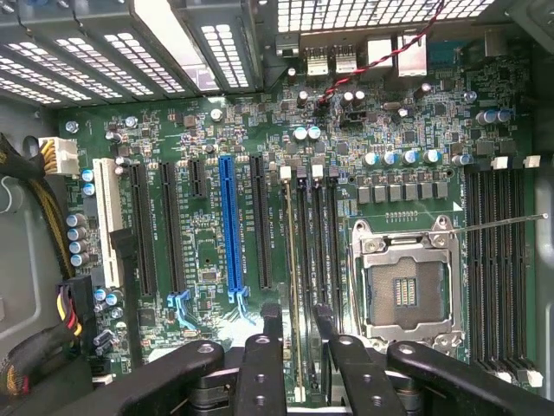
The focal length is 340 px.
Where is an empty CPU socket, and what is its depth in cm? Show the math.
Position in the image: (402, 290)
Opposite edges: (362, 283), (459, 278)
Span in the image = √((459 − 362)² + (283 − 278)²) = 97 px
True span ≈ 6.7 cm
Depth = focal length × true span / span in the image = 340 × 6.7 / 97 = 23.5 cm
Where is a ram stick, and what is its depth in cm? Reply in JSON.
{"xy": [293, 260], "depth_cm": 23.4}
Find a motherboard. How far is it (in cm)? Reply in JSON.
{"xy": [208, 260], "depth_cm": 23.8}
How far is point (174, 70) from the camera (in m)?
0.18
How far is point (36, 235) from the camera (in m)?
0.22
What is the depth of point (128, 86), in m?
0.20
